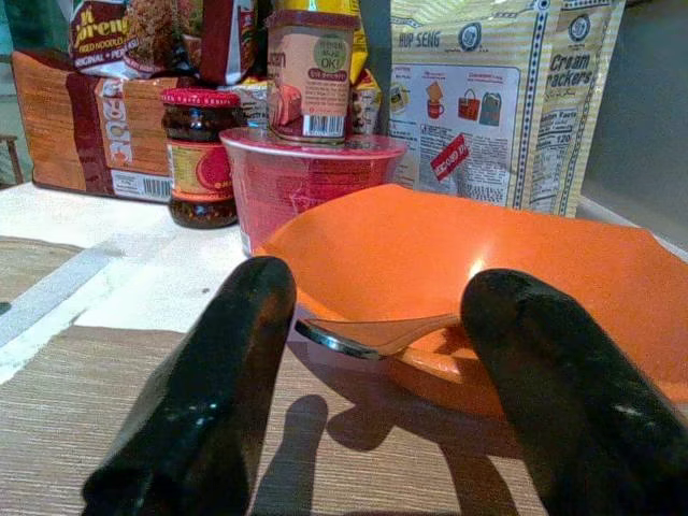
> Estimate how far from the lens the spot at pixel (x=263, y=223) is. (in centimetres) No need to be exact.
29 centimetres
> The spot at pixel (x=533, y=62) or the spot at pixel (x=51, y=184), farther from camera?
the spot at pixel (x=51, y=184)
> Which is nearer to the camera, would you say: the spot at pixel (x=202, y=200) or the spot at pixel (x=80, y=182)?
the spot at pixel (x=202, y=200)
